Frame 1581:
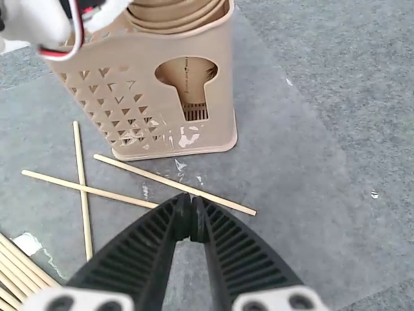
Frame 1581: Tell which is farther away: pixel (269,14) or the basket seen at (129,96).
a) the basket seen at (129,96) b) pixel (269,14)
b) pixel (269,14)
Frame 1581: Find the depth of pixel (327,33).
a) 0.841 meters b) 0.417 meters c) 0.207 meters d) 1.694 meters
b) 0.417 meters
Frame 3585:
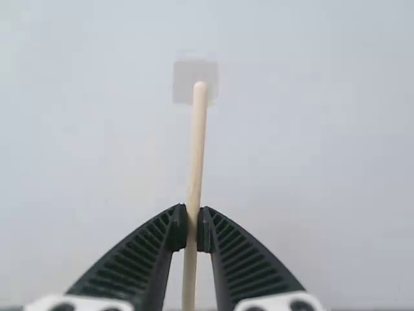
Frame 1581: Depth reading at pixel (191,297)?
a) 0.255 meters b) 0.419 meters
a) 0.255 meters
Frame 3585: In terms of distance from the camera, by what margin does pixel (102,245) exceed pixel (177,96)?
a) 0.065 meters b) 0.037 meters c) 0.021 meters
a) 0.065 meters
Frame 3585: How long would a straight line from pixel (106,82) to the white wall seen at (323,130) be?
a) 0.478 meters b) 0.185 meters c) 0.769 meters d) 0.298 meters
d) 0.298 meters
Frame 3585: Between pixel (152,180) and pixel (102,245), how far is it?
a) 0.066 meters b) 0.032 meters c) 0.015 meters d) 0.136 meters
d) 0.136 meters
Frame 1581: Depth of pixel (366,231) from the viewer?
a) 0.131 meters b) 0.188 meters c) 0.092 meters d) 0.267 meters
d) 0.267 meters
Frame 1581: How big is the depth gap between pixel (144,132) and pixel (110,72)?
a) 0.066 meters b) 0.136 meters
a) 0.066 meters
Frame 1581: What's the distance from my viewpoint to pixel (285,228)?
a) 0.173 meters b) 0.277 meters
b) 0.277 meters
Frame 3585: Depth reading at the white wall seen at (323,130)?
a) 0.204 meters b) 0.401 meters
b) 0.401 meters
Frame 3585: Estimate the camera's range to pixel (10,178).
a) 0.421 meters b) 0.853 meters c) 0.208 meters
a) 0.421 meters
